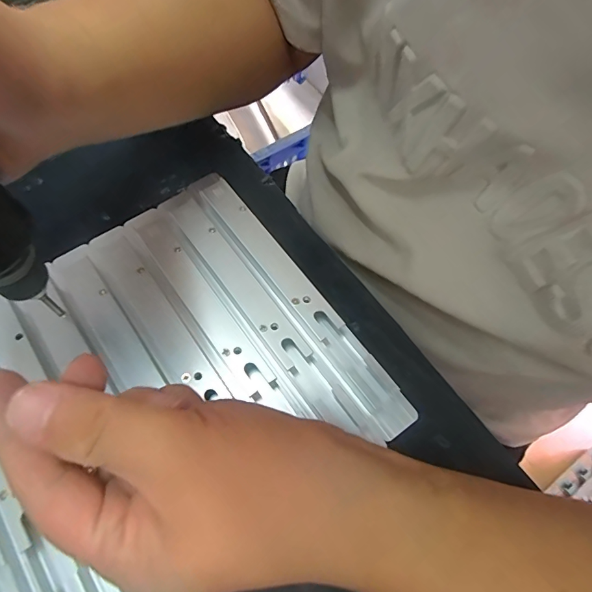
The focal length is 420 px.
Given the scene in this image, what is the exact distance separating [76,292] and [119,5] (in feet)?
0.51

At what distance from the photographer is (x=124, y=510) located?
136mm

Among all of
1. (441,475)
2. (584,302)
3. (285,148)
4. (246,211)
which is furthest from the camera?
(285,148)

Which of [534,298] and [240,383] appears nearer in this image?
[534,298]

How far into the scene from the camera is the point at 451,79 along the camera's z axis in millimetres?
202

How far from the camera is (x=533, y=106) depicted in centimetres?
19.1

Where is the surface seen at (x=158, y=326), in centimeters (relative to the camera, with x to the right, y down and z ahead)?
(-8.9, 2.0, 26.5)

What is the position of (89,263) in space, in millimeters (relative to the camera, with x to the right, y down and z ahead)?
(-133, -20, 263)

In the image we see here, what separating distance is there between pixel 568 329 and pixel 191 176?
0.26m

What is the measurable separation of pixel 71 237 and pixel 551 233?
28.3 cm

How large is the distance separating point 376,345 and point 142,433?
157 millimetres

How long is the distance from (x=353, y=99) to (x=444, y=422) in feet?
0.75

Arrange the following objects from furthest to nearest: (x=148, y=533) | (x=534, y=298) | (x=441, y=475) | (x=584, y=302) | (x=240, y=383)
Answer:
(x=240, y=383) > (x=534, y=298) > (x=584, y=302) > (x=441, y=475) > (x=148, y=533)

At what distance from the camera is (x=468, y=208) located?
24.4cm

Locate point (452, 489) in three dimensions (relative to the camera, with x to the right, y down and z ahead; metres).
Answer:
(0.059, 0.073, 0.156)

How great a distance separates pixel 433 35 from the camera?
0.20 m

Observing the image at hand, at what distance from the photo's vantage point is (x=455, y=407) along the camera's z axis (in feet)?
0.80

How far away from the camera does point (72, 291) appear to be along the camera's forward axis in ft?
0.84

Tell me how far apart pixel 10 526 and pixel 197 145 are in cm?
26.7

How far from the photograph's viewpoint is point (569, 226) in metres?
0.20

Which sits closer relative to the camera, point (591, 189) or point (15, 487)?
point (15, 487)

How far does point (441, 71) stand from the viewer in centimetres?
20.2

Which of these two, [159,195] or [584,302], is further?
[159,195]
